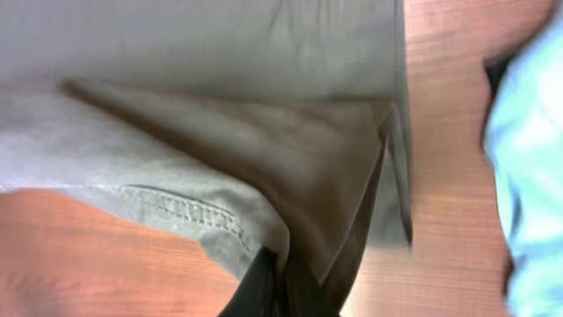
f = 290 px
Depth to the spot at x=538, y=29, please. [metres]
around 0.184 m
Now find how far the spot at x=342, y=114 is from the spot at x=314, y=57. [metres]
around 0.050 m
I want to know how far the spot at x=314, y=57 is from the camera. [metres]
around 0.226 m
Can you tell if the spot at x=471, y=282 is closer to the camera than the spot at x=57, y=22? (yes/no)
yes
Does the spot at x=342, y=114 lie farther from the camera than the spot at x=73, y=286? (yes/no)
no
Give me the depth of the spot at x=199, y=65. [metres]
around 0.251 m
